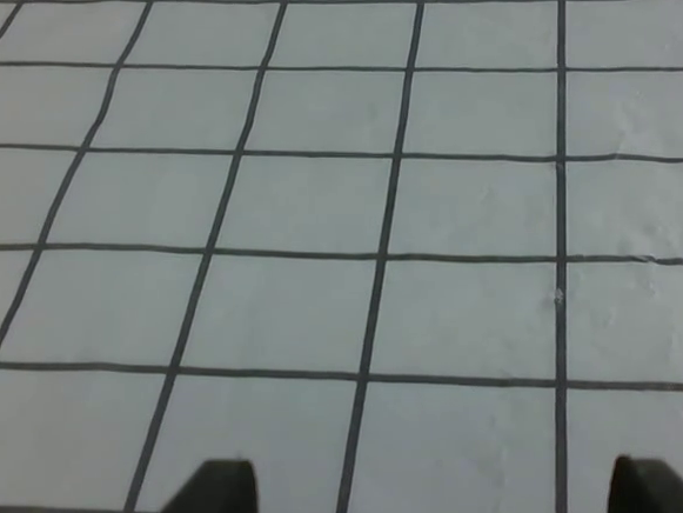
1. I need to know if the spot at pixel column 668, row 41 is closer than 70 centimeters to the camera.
yes
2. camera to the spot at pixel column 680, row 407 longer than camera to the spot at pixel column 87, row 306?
no
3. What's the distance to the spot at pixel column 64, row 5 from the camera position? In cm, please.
38.5
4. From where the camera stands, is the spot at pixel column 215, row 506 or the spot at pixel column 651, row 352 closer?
spot at pixel column 215, row 506
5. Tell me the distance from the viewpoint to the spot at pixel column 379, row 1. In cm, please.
36.9
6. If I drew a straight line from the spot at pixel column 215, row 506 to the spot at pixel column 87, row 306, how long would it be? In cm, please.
19.4
